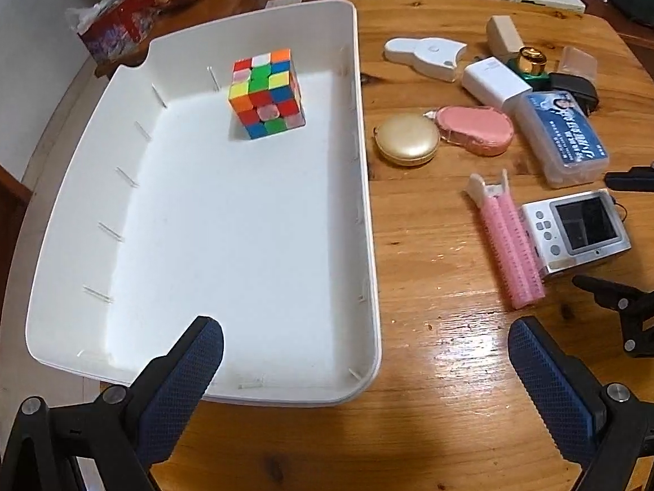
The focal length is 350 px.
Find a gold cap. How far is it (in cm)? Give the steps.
Location: (406, 139)
Endpoints: (375, 140), (439, 140)
Apparent size = 439 - 375 = 64 px
Physical size ≈ 5.3 cm
Depth = focal length · physical size / apparent size = 350 · 5.3 / 64 = 29.0 cm
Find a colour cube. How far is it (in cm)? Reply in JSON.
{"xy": [265, 99], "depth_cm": 26.6}
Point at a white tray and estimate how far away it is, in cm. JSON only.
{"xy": [178, 218], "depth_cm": 27.1}
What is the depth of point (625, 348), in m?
0.152
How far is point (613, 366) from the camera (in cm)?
19.2
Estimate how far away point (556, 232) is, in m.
0.220
